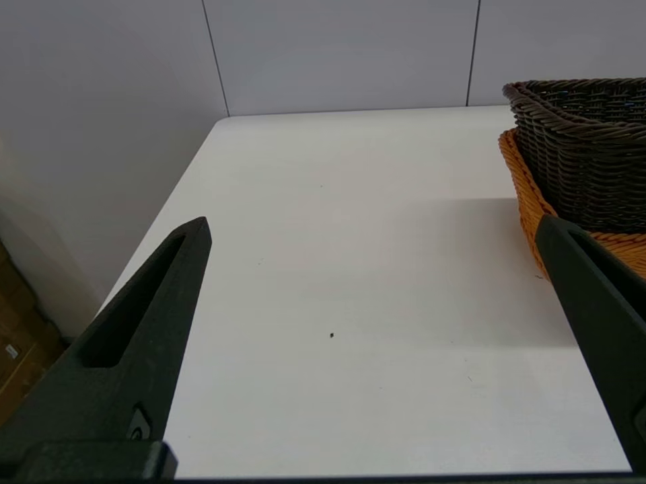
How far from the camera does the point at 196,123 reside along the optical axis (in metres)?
0.767

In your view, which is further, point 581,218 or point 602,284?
point 581,218

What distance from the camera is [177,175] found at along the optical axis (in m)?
0.839

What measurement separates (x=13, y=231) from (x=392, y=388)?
102.5 cm

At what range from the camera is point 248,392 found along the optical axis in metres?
0.331

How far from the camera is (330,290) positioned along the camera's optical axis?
0.408 metres

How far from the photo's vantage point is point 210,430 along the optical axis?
0.310 m

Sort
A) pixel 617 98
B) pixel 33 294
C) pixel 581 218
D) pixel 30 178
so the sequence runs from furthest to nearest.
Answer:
pixel 33 294 → pixel 30 178 → pixel 617 98 → pixel 581 218

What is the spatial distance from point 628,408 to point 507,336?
0.290 meters

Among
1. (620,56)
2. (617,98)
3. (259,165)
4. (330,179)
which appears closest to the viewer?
(617,98)

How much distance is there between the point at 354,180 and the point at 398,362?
278mm

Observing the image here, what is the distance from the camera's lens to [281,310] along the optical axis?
1.286 ft

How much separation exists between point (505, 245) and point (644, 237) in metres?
0.144

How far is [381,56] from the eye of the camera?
0.671 metres

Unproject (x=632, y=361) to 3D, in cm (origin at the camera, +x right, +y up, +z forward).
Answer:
(5.8, -2.3, 7.8)

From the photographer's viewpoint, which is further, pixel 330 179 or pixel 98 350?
pixel 330 179

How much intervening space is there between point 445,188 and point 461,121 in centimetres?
20.0

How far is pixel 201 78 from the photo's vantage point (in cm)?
71.4

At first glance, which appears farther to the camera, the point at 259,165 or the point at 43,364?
the point at 43,364

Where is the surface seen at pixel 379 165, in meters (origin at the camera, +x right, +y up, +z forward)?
(0.077, 0.103, 0.581)

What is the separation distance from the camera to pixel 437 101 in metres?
0.711

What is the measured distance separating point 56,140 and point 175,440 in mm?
710

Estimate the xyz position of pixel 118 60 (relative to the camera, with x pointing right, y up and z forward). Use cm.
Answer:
(-32.3, 28.7, 70.5)
